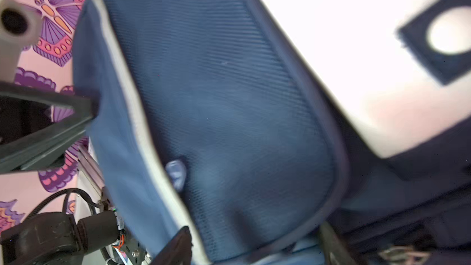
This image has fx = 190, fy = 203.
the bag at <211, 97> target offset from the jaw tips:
Left: 2 cm, up: 5 cm, forward: 4 cm
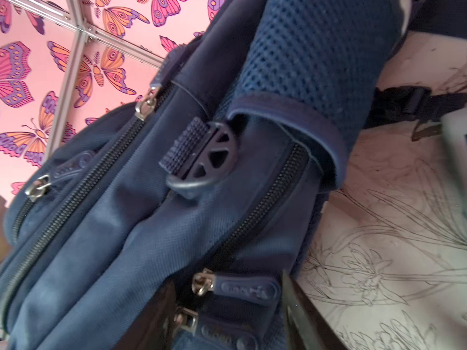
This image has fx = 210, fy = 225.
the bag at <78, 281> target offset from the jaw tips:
Left: 7 cm, up: 0 cm, forward: 0 cm
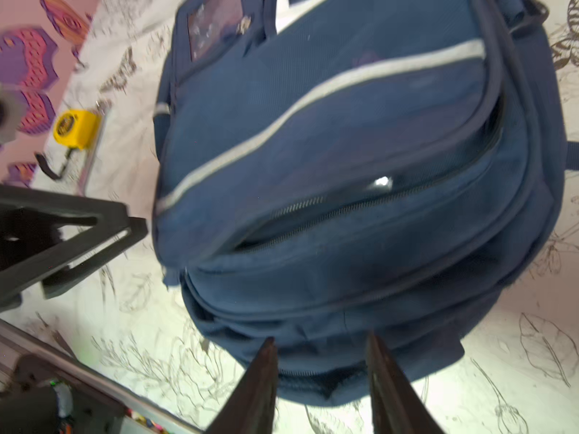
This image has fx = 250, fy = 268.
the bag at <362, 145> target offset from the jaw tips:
Right: 2 cm, up: 6 cm, forward: 6 cm
